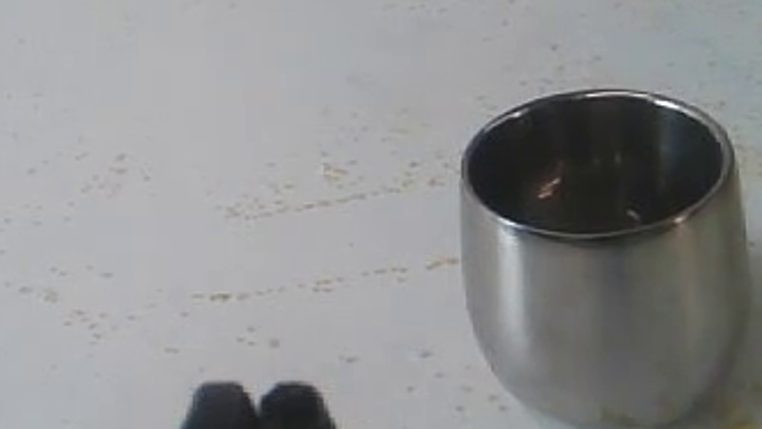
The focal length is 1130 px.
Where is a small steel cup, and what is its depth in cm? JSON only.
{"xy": [602, 205], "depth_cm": 32.5}
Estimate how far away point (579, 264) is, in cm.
27.5
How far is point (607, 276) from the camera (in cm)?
27.5
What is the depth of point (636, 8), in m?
0.492
